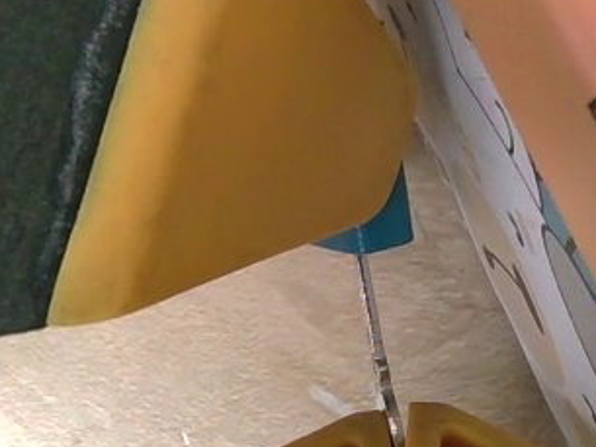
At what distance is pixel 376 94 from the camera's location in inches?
2.77

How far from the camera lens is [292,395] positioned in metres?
0.129

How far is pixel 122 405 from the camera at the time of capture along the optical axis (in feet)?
0.446

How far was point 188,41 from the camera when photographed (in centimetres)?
5.0

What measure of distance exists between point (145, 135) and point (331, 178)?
0.022 metres

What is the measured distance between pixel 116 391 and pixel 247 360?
2.3cm

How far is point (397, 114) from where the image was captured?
0.075m

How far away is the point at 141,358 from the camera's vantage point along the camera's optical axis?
0.137 metres

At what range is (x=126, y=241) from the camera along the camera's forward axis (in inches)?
1.99

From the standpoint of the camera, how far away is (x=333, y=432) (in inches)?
3.40

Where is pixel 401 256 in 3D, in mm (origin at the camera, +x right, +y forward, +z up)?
(17, 129, -6)

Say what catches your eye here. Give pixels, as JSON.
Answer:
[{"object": "key", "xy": [376, 332]}]

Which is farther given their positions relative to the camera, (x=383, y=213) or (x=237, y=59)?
(x=383, y=213)

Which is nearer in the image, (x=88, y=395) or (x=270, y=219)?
(x=270, y=219)

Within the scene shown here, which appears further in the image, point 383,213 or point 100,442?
point 100,442

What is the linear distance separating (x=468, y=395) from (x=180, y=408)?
0.156ft

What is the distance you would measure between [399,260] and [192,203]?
3.12 inches

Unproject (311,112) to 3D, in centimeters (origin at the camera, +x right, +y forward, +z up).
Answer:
(0.1, 6.2, 0.9)
